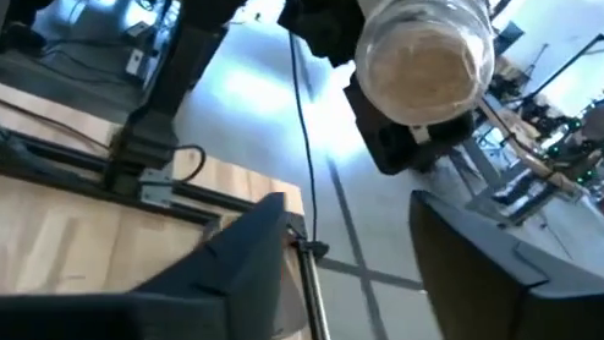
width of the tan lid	0.032 m.
